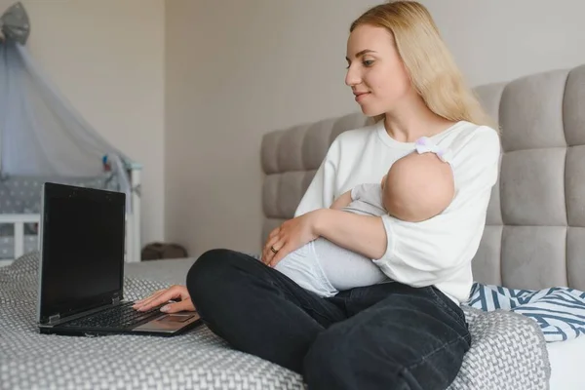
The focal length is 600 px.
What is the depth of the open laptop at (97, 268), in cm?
100.7
